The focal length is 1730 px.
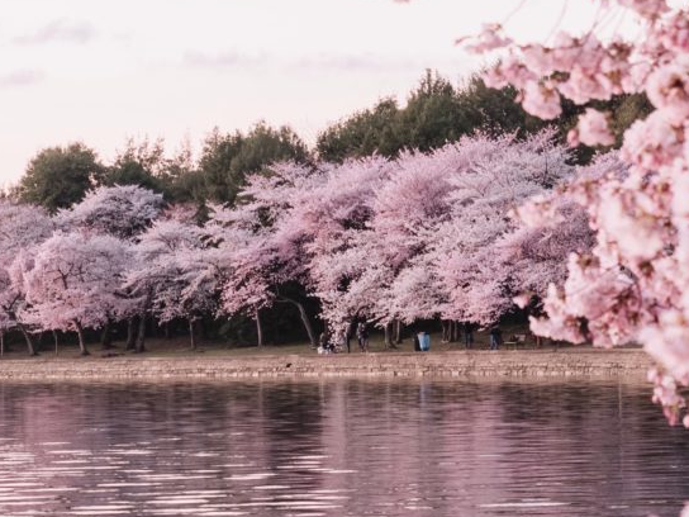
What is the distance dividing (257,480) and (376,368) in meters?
35.7

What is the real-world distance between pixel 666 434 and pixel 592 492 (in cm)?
876

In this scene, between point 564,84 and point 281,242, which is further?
point 281,242

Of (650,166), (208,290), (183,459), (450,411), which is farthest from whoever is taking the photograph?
(208,290)

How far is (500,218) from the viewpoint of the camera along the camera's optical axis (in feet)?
214

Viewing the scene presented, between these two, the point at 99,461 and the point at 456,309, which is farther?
the point at 456,309

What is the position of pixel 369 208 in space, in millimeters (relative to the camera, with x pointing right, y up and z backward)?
(1055, 2154, -74808)

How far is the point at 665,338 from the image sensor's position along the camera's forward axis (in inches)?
218

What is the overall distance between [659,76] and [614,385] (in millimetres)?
39931

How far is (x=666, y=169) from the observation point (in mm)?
7538

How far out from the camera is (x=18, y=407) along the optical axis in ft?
157

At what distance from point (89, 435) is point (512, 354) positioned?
2259 centimetres

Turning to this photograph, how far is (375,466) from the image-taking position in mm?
25936

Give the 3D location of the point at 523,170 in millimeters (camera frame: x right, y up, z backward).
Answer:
(6968, 3440, -68309)

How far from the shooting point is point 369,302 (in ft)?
227

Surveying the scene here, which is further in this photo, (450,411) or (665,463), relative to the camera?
(450,411)

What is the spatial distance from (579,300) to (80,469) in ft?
66.5

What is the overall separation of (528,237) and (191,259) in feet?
69.8

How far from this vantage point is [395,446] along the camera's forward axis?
29230mm

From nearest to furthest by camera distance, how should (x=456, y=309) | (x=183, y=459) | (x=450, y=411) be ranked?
(x=183, y=459), (x=450, y=411), (x=456, y=309)

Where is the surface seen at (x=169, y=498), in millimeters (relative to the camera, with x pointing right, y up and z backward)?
(-2295, -3146, -22624)

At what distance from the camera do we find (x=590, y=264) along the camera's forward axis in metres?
8.08

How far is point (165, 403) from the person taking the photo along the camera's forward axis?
4654cm
